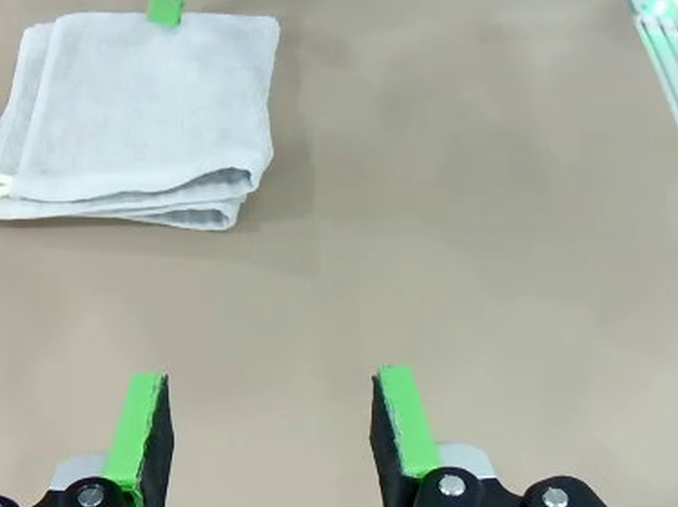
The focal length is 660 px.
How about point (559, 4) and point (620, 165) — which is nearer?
point (620, 165)

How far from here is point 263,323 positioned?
37.1 cm

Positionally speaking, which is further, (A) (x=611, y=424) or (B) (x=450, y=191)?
(B) (x=450, y=191)

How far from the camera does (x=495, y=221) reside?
16.48 inches

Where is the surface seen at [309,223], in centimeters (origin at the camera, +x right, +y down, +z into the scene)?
(-1.8, -1.8, 40.4)

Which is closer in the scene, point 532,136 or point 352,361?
point 352,361

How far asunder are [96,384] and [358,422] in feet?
0.478

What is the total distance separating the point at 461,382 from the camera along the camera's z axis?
366 millimetres

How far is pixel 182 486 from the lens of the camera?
324mm

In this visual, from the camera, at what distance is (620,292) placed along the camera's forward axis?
40.4cm

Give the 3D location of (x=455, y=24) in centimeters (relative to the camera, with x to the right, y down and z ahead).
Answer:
(9.6, -18.2, 50.2)

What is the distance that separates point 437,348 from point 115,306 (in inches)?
7.41

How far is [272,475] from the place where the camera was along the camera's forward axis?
1.092 feet

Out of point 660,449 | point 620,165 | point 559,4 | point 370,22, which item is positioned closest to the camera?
point 660,449

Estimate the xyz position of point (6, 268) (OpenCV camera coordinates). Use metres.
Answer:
(-0.204, 0.011, 0.369)

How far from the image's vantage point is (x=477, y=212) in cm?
42.0

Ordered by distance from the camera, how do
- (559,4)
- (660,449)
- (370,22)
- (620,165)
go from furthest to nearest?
1. (559,4)
2. (370,22)
3. (620,165)
4. (660,449)

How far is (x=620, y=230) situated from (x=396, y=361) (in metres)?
0.187

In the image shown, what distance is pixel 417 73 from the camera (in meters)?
0.471

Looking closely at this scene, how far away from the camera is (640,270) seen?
412 millimetres

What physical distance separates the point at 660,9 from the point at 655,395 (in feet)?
1.934

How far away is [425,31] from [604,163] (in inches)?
6.74
